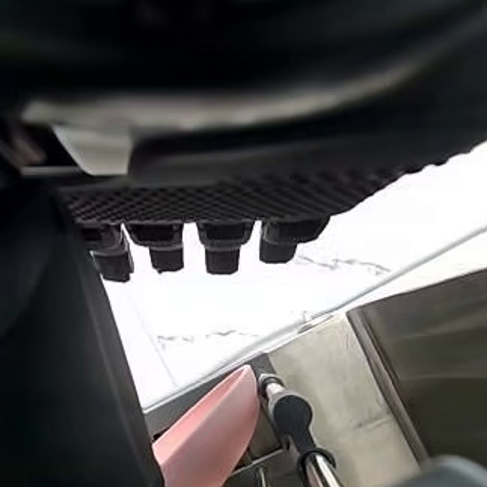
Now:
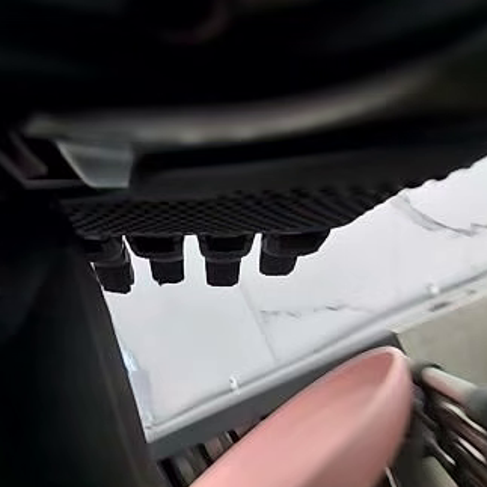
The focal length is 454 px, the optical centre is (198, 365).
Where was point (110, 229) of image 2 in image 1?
on the gripper
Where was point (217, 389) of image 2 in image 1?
hidden
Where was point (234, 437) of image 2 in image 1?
hidden
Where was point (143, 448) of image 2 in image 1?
on the gripper
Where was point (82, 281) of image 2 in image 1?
on the gripper
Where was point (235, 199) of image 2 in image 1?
on the gripper
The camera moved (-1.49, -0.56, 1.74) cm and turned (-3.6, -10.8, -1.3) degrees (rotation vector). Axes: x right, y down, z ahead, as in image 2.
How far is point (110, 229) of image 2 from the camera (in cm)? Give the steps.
In image 1: it moves with the camera, so can't triangulate
Depth ≈ 7.5 cm
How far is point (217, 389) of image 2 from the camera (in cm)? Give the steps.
In image 1: hidden, so can't triangulate
Depth ≈ 48.0 cm
